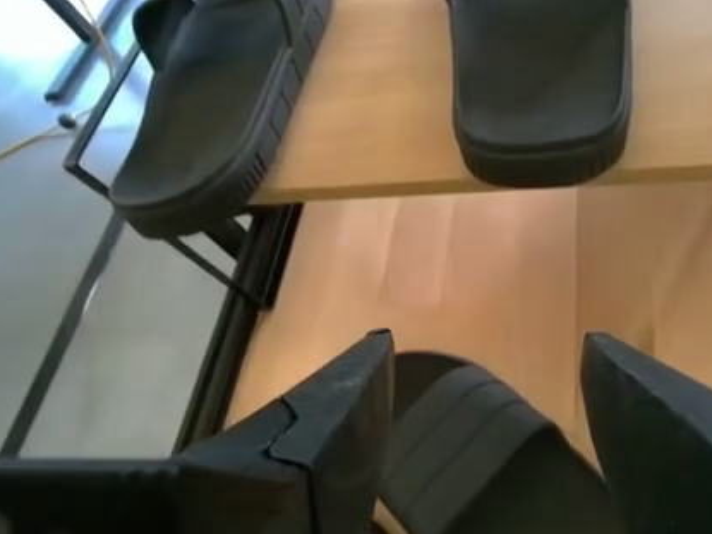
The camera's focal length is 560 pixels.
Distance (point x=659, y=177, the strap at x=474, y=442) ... 15.8cm.
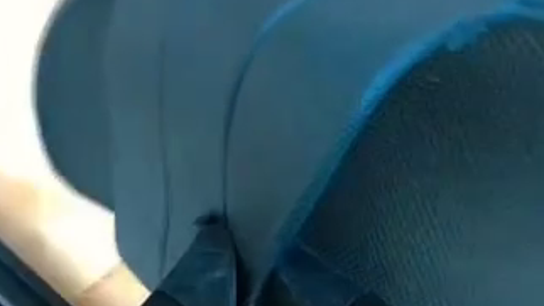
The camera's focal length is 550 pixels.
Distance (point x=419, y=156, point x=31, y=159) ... 15.0cm.
